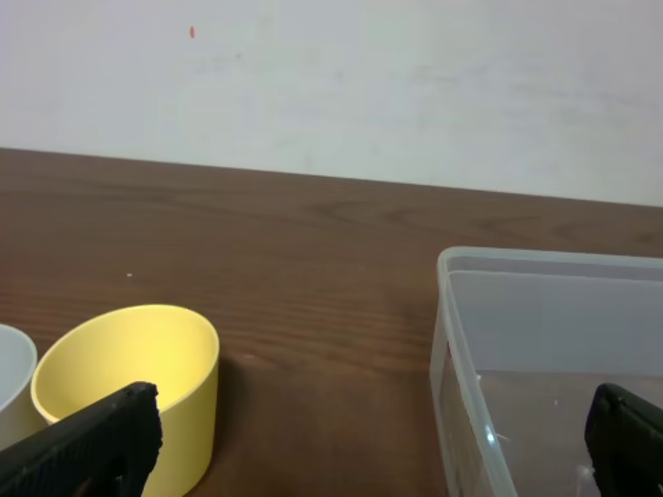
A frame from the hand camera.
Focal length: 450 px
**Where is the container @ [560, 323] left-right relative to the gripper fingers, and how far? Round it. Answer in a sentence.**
The arm's lateral step to align the jaws with the container @ [560, 323] is 13 centimeters to the right.

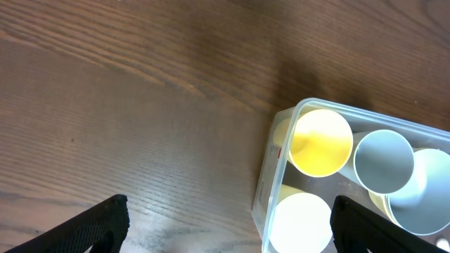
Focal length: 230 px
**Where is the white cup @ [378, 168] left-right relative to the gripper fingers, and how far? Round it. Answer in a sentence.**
The arm's lateral step to align the jaws with the white cup @ [378, 168] is 20 centimeters to the right.

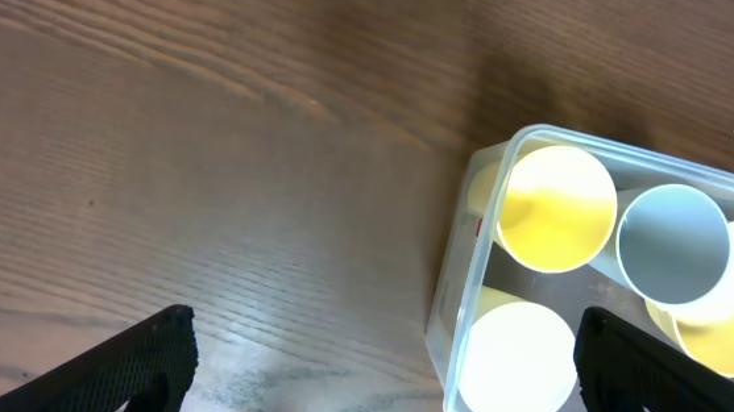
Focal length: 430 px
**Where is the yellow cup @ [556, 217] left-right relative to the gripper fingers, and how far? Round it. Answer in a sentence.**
The arm's lateral step to align the jaws with the yellow cup @ [556, 217] is 13 centimeters to the right.

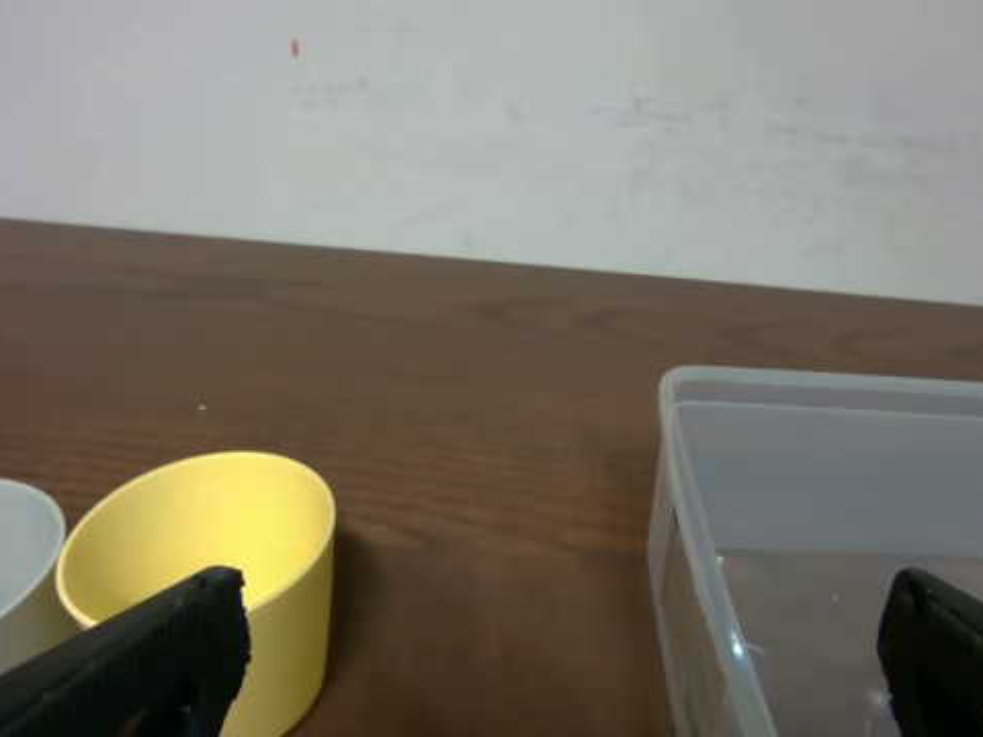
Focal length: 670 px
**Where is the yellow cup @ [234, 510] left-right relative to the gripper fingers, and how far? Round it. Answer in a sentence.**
The arm's lateral step to align the jaws with the yellow cup @ [234, 510] is 12 centimeters to the left.

